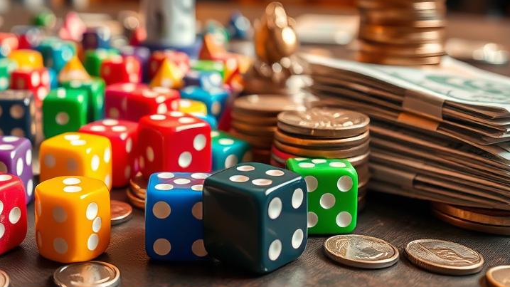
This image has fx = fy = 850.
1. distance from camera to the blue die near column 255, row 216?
6.4 in.
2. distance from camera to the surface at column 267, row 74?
10.1 in.
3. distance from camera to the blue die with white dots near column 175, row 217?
6.8 in.
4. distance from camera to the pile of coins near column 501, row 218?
7.3 in.
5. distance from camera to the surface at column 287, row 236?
6.6 in.
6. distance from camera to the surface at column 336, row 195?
7.2 in.
